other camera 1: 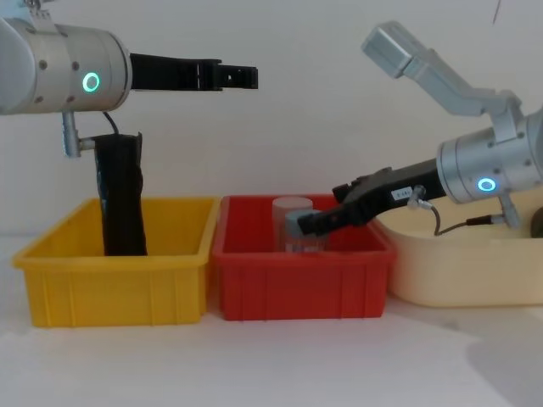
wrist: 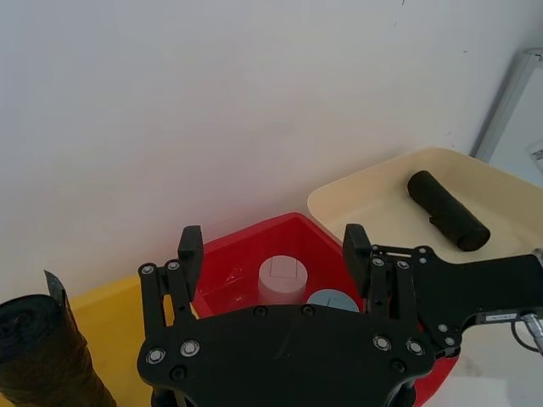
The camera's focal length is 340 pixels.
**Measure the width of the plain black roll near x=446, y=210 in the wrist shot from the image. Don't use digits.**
six centimetres

